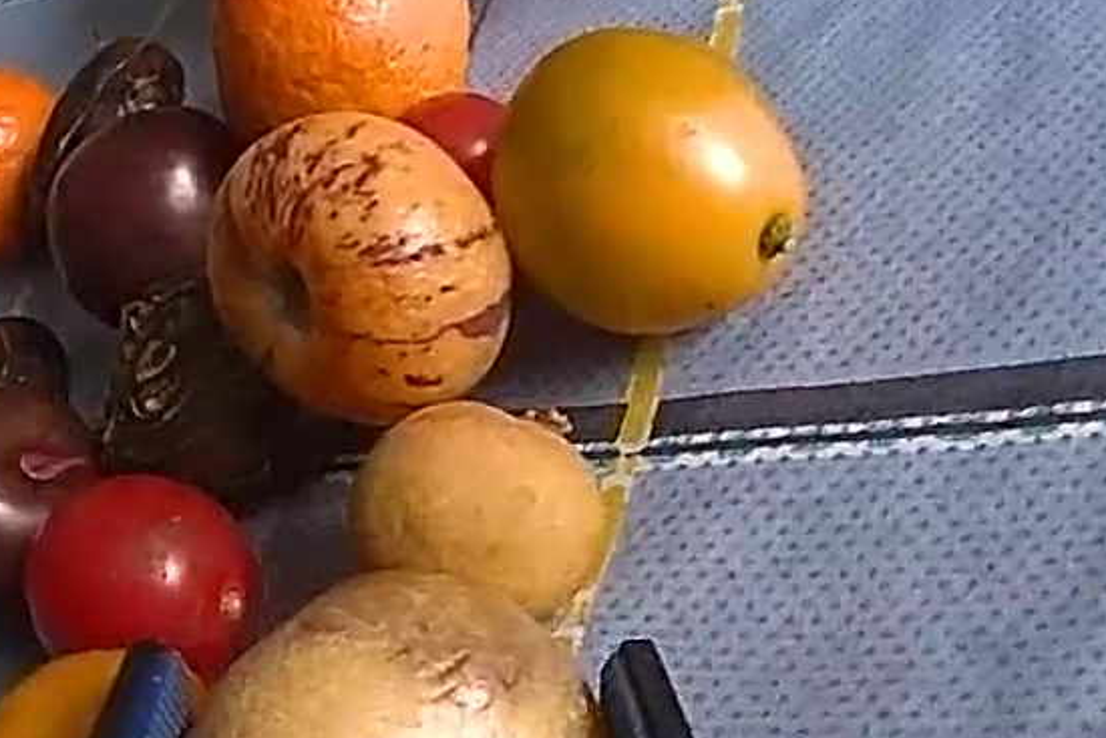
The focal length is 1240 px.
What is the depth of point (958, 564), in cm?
12.0
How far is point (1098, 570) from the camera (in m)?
0.110
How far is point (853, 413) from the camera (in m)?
0.137
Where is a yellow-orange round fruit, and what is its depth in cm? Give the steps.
Pixel: (362, 274)
Edges: (300, 118), (410, 410)
Size in pixels = sqrt((410 - 300)**2 + (410 - 118)**2) = 312 px
True size ~ 3.9 cm
Depth = focal length * true size / size in pixels = 1240 * 3.9 / 312 = 15.5 cm
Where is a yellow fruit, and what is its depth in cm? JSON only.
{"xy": [49, 710], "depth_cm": 13.1}
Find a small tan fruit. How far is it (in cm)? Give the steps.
Pixel: (473, 493)
Edges: (361, 468), (607, 536)
Size in pixels = sqrt((607 - 361)**2 + (536 - 468)**2) = 255 px
True size ~ 2.9 cm
Depth = focal length * true size / size in pixels = 1240 * 2.9 / 255 = 14.1 cm
